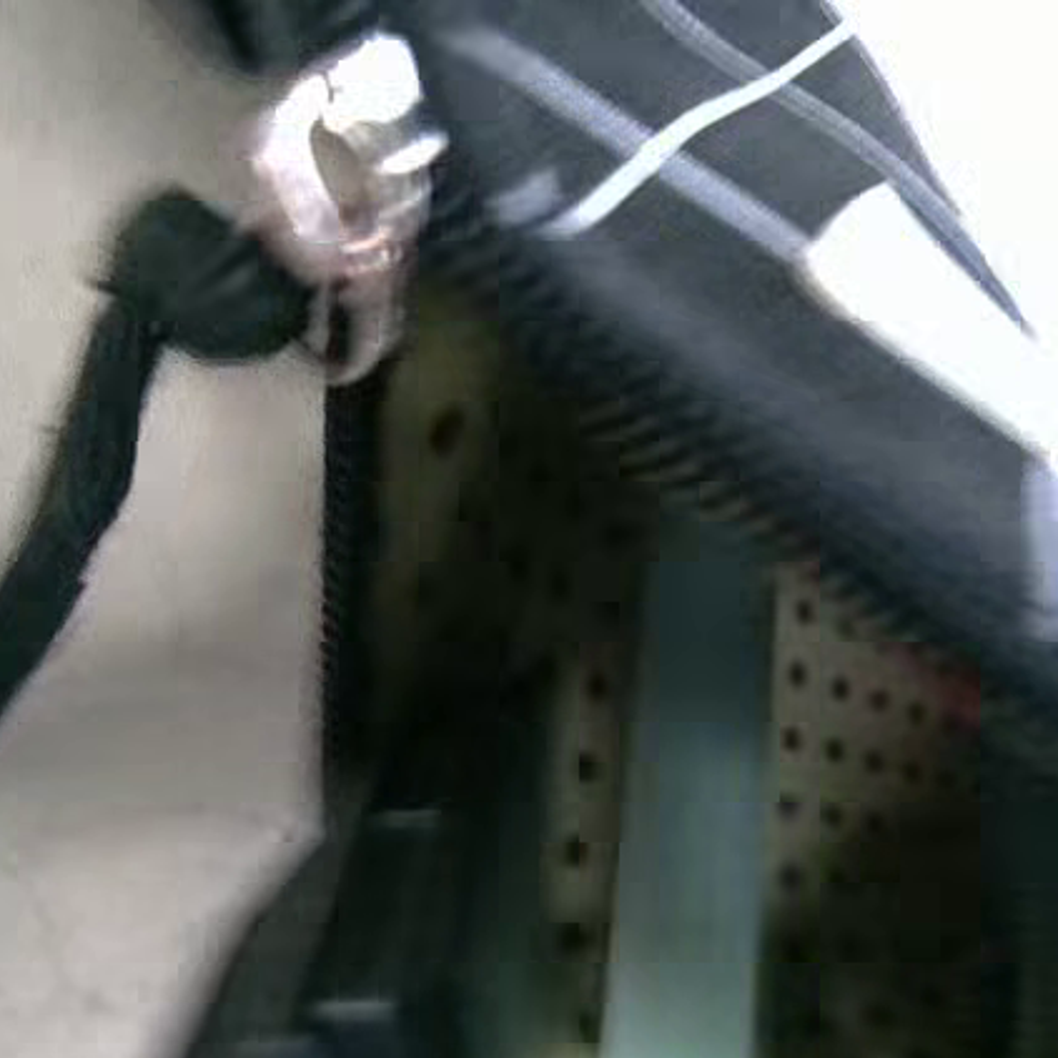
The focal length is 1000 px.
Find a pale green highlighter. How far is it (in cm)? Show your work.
Position in the image: (683, 878)
Endpoints: (621, 847), (766, 856)
Size in the image = √((766 − 621)² + (856 − 847)²) = 145 px
Physical size ≈ 1.5 cm
Distance from the camera = focal length × physical size ÷ size in the image = 1000 × 1.5 ÷ 145 = 10.3 cm
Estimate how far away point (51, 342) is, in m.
0.091
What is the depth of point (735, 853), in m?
0.099
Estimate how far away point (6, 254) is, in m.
0.090
